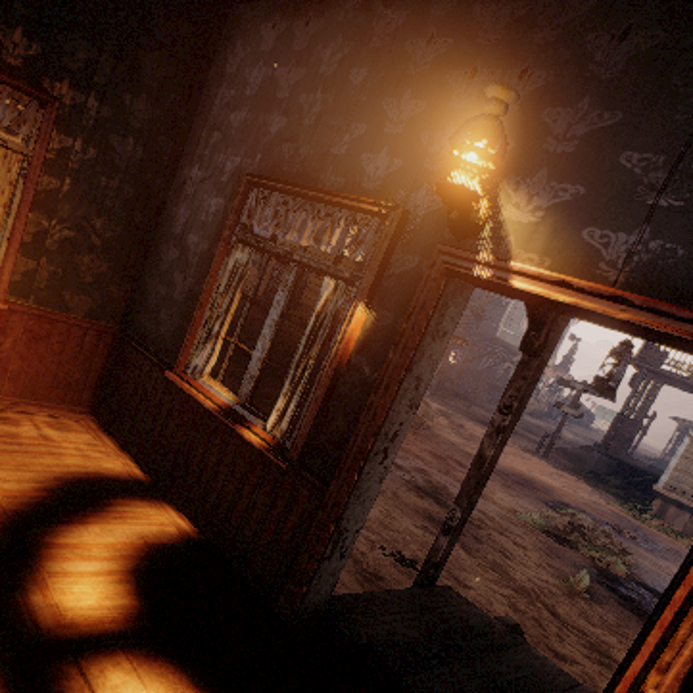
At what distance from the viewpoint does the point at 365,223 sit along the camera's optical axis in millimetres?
3779

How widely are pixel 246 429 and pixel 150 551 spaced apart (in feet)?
3.32

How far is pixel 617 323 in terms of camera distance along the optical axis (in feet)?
9.02

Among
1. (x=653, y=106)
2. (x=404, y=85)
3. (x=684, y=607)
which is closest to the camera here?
(x=684, y=607)

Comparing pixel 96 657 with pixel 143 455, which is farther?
pixel 143 455

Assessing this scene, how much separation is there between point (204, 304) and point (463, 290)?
6.80 feet

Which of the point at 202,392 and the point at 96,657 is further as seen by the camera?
the point at 202,392

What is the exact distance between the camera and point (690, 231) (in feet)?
9.00

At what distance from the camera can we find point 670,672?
2.24 m

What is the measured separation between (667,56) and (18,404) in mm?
4887

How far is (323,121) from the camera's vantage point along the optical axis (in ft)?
14.1

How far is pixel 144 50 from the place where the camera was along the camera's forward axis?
496 centimetres

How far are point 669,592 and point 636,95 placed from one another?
2094mm

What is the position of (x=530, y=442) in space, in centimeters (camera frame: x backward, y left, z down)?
(-2922, -810, 457)

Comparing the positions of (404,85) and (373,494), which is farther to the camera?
(404,85)

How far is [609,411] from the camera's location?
6896 cm

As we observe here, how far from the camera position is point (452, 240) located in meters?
3.45

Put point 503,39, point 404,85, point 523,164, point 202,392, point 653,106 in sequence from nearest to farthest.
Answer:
1. point 653,106
2. point 523,164
3. point 503,39
4. point 404,85
5. point 202,392

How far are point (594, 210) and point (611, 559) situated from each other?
11.4 metres

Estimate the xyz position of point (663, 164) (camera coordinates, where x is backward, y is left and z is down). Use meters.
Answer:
(-2.87, -1.27, -0.72)

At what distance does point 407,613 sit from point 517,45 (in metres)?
3.56

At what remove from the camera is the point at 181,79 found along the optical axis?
5.24 meters

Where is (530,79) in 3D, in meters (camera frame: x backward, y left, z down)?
(-3.37, -0.86, -1.28)
